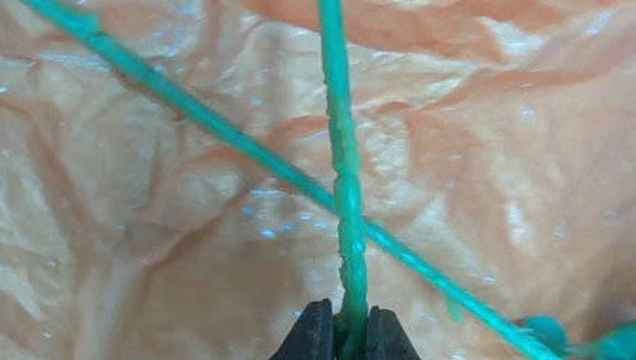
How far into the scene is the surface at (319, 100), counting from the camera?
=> 15.6 centimeters
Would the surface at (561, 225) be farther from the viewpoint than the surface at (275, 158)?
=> yes
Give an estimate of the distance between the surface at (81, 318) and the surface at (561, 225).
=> 15.4 centimeters
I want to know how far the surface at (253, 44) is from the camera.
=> 14.7 centimeters
